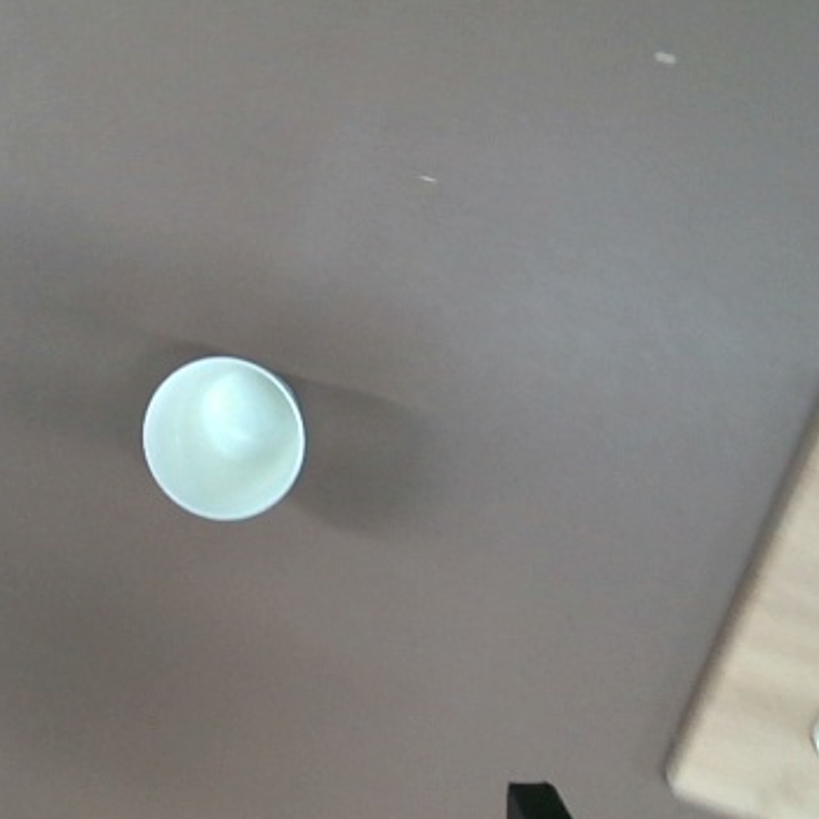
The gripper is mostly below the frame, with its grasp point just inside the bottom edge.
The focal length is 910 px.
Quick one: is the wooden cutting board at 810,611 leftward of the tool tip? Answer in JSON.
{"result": false}
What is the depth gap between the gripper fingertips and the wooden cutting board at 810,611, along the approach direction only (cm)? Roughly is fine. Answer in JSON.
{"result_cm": 29}
